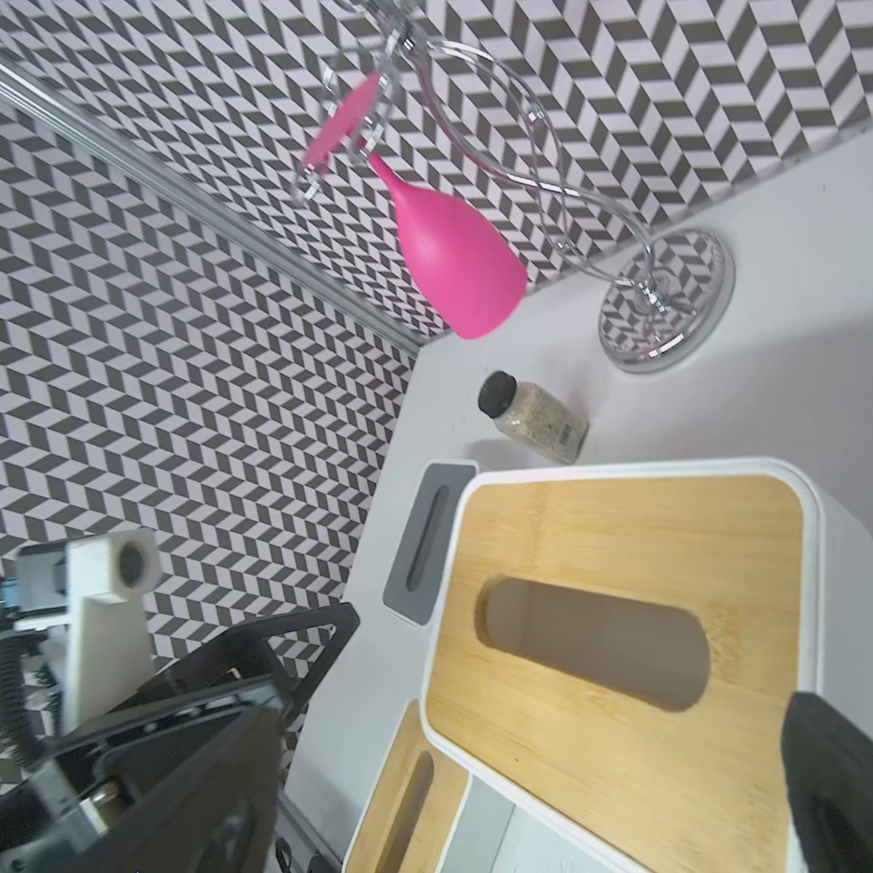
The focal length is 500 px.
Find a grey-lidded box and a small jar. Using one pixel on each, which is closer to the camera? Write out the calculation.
Grey-lidded box: pixel (416, 575), depth ≈ 59.3 cm
Small jar: pixel (530, 415), depth ≈ 47.6 cm
Comparison: 47.6 < 59.3
Answer: small jar
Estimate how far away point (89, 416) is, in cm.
64.6
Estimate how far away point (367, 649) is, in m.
0.669
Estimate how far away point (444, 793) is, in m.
0.418
